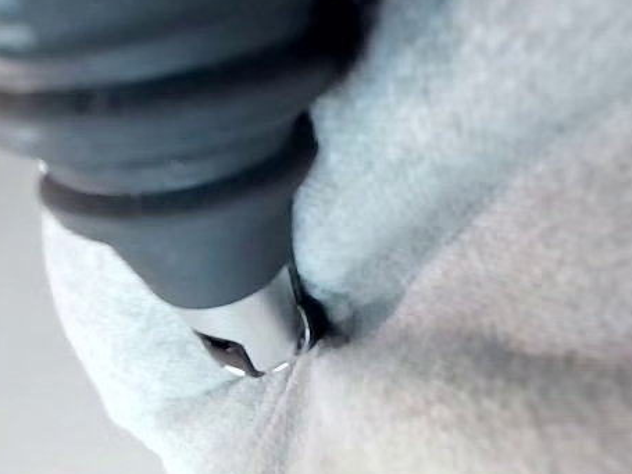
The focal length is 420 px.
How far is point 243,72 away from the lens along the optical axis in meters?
0.07

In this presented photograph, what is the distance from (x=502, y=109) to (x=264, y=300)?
0.182 ft

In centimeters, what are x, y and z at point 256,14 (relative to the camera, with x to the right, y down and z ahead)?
(-0.9, -3.3, 6.7)

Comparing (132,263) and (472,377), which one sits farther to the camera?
(132,263)

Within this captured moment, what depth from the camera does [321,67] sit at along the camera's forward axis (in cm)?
7.2

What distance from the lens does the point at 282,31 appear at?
70 millimetres

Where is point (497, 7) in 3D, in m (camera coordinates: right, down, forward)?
(0.027, -0.034, 0.063)

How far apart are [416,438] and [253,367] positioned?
0.142 ft

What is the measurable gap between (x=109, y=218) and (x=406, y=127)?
5.6cm

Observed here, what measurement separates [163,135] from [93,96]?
1.1 cm

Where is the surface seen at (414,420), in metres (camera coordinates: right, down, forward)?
(0.017, 0.032, 0.069)

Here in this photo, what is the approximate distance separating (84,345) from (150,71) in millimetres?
90

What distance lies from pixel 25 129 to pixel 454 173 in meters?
0.07

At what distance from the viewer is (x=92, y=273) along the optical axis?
104 mm

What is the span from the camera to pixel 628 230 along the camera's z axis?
0.178ft

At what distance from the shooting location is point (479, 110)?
0.216 feet

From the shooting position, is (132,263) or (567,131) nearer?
(567,131)

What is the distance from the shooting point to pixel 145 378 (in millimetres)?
122

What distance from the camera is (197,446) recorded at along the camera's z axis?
0.407 ft

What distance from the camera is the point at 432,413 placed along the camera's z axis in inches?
2.64

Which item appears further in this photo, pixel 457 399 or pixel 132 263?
pixel 132 263
